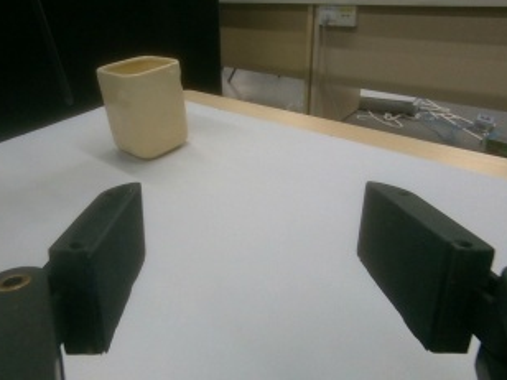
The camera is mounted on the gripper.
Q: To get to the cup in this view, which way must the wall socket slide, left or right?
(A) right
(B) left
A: B
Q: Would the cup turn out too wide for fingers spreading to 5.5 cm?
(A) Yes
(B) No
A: A
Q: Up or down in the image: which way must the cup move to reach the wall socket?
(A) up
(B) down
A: A
